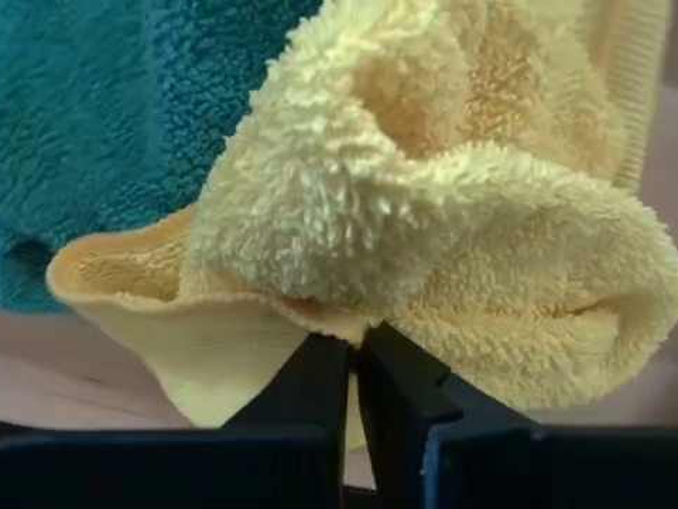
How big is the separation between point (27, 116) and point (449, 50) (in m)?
0.105

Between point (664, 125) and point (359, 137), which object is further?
point (664, 125)

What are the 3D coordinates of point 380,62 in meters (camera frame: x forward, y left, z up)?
(0.084, -0.007, 0.035)

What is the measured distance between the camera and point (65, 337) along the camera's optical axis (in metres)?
0.159

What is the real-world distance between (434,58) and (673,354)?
163 mm

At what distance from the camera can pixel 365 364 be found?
0.090m

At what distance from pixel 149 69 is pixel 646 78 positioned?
0.397 ft

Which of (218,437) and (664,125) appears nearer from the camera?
(218,437)

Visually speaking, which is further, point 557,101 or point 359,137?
point 557,101

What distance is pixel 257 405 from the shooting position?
0.210 feet

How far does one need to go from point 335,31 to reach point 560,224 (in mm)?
58

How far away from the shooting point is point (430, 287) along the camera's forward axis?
103mm

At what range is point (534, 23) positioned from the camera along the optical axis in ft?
0.323

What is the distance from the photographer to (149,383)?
17.0 centimetres

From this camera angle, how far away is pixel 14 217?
0.118 metres

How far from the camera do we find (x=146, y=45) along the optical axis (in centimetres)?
11.4

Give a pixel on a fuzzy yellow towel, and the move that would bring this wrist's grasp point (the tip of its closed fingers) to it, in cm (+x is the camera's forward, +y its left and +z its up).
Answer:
(445, 212), offset (-2.2, -1.6, 2.7)

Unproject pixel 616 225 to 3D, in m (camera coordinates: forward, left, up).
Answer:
(0.097, -0.056, 0.006)
